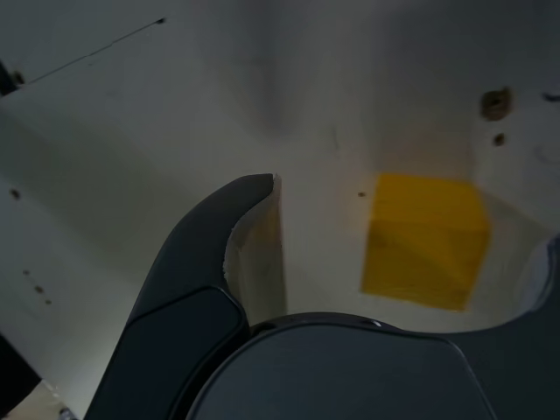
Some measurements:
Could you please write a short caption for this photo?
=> A dark gripper is open above a pale, marked surface with a yellow block on it.
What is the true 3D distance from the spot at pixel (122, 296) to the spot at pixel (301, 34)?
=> 0.247 metres
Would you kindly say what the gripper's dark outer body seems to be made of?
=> Probably dark plastic or coated metal
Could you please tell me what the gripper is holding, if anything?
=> The gripper doesn't appear to be holding anything.
